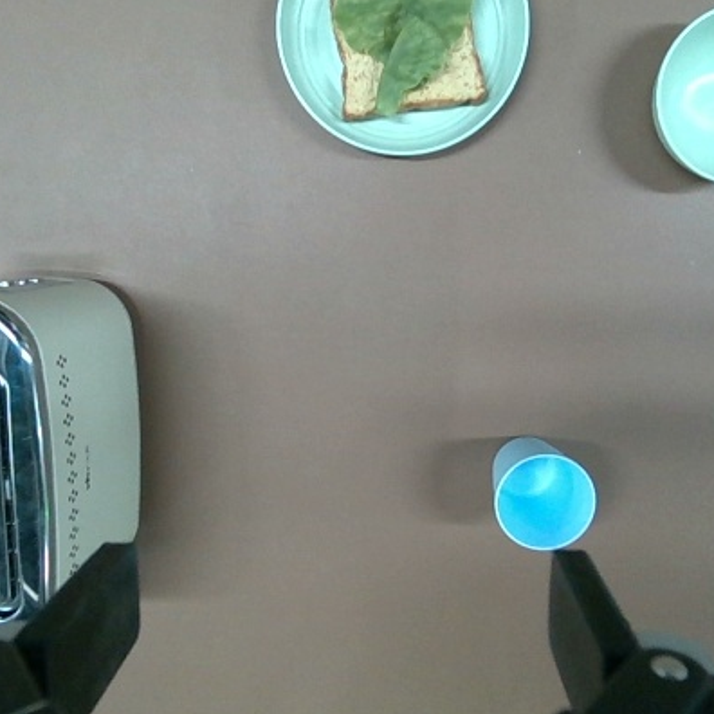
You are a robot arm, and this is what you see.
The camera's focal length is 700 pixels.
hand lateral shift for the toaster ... left by 22.7 centimeters
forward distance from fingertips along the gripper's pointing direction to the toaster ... 26.5 centimeters
